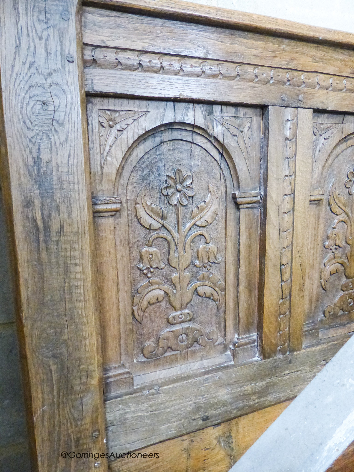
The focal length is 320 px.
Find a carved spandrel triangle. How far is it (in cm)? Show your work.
Position in the image: (113, 128)
Edges: (101, 171), (126, 110)
Apparent span = sqrt((126 - 101)^2 + (171 - 110)^2) = 66 px
Real span: about 10.0 cm
Depth = focal length * real span / apparent span = 320 * 10.0 / 66 = 48.5 cm
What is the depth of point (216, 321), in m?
0.583
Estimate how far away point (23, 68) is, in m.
0.403
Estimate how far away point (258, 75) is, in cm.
51.7
